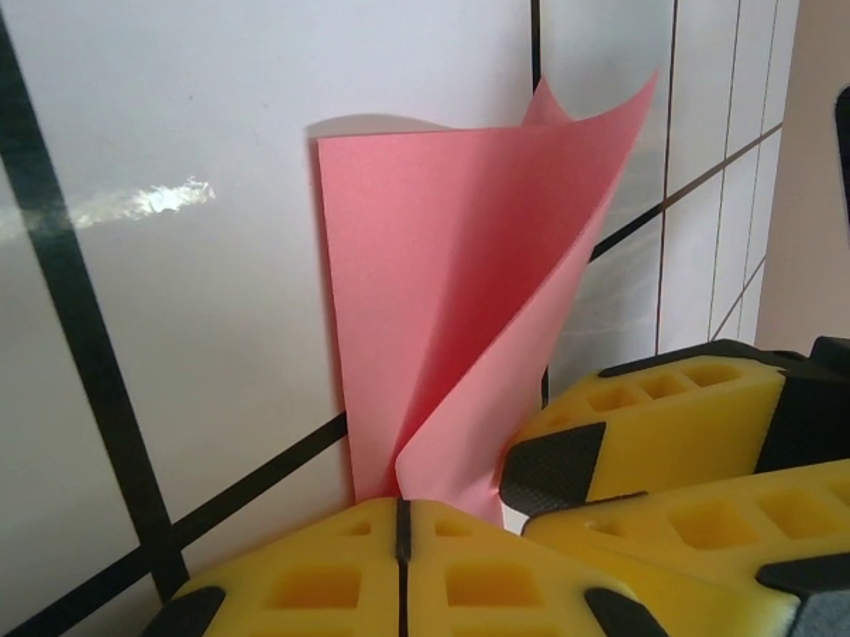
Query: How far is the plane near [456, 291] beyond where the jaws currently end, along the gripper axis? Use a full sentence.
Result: Along the gripper's pointing direction, the plane near [456, 291] lies ahead of the fingertips by 2.2 cm.
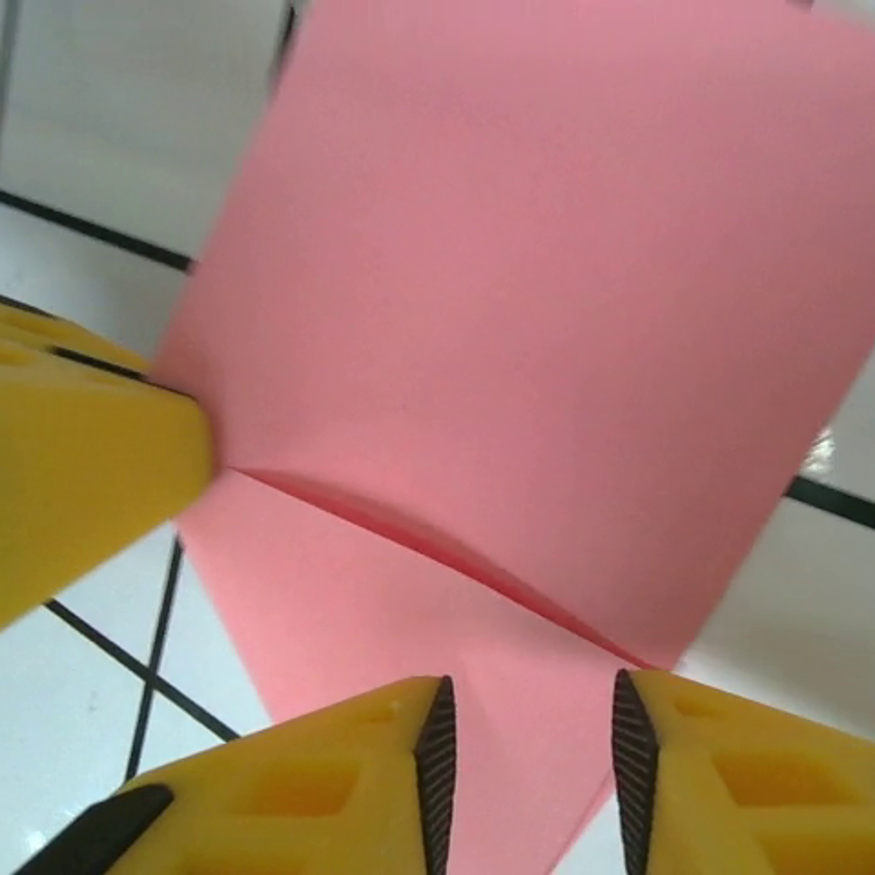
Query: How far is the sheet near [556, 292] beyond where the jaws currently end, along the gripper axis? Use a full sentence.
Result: Along the gripper's pointing direction, the sheet near [556, 292] lies ahead of the fingertips by 5.5 cm.
